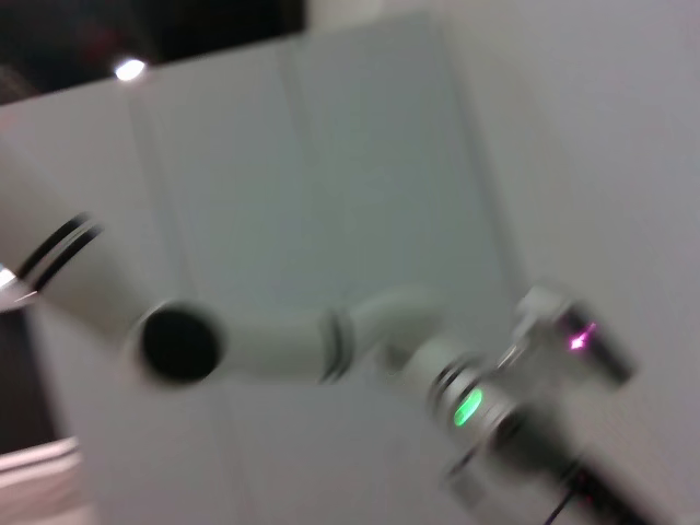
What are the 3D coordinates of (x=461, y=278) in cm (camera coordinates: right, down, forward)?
(21.7, 2.8, 138.6)

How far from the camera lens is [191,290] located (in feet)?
4.629

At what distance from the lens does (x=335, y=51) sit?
1.459 m

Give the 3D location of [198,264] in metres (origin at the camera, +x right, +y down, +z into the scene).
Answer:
(-0.339, -0.001, 1.414)

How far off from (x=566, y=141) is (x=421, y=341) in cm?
61.8

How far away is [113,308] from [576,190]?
0.766m

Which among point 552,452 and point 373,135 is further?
point 373,135

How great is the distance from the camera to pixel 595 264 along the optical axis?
1018mm

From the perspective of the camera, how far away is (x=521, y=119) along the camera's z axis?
116.7cm

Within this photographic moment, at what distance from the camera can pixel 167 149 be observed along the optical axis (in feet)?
4.691

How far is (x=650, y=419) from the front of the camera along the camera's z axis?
970 millimetres

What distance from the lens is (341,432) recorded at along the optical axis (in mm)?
1400

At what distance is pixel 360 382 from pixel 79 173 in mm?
745

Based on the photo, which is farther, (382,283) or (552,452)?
(382,283)

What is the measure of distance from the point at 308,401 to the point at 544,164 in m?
0.682

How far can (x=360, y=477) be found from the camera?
140.0cm

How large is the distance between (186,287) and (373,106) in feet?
1.834

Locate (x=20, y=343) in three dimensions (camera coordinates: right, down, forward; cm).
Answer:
(-192.1, 45.2, 381.2)

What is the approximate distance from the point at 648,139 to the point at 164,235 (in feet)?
3.208

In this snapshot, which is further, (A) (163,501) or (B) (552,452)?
(A) (163,501)

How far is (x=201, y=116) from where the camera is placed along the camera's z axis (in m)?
1.437
